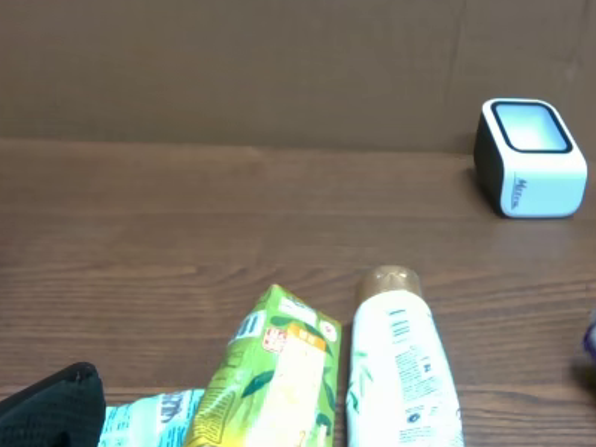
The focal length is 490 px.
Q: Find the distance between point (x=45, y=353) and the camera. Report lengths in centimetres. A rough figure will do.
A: 33 centimetres
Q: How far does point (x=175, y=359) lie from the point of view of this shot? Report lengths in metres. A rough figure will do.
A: 0.32 metres
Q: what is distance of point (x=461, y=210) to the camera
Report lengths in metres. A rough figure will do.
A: 0.49 metres
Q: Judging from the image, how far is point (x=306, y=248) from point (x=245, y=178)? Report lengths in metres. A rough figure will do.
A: 0.15 metres
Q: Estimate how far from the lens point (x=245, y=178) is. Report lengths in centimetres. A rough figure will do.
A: 55 centimetres
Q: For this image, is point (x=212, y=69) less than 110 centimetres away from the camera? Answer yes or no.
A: yes
